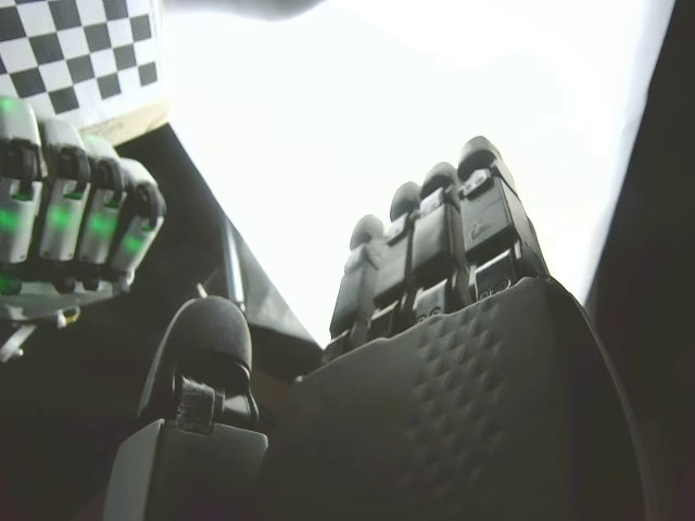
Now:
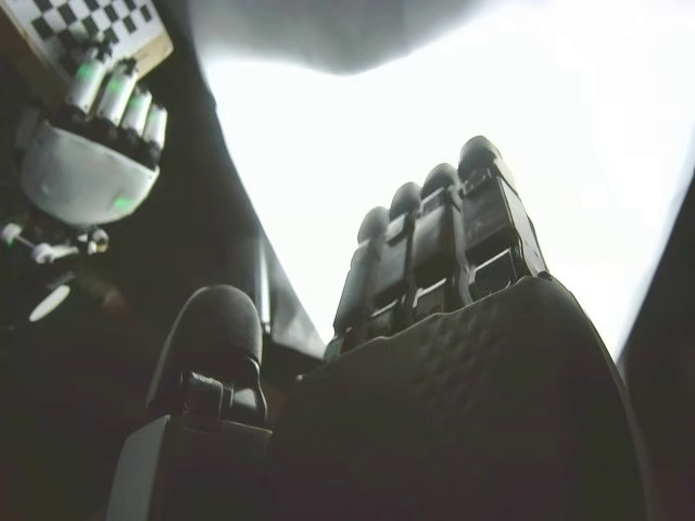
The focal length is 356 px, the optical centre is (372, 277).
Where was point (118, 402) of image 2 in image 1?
[95, 393]
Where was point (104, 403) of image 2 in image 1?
[80, 395]
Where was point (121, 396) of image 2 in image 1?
[97, 387]
